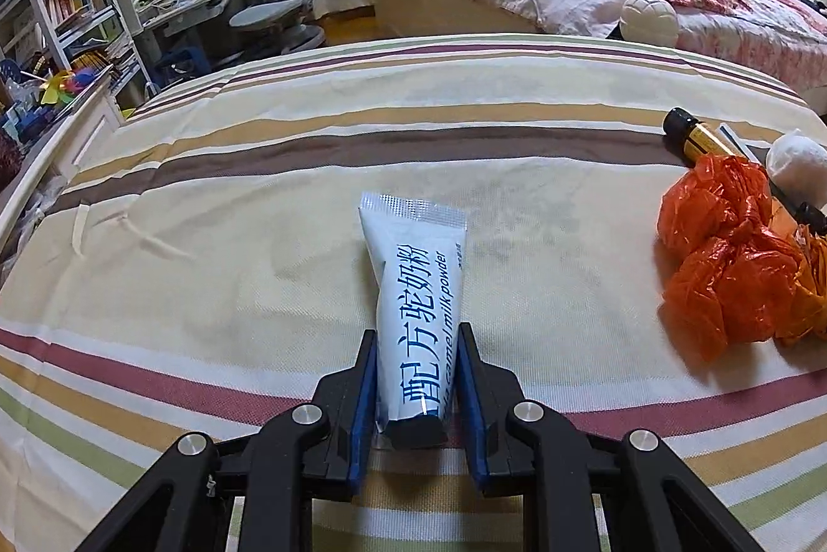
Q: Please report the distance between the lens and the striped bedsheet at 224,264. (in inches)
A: Roughly 6.2 in from the viewpoint.
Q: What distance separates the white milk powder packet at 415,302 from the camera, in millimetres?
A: About 102 mm from the camera.
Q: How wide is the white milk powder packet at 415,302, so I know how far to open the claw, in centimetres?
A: Just about 2.4 cm.
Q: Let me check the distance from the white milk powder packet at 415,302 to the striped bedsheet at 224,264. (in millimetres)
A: 103 mm
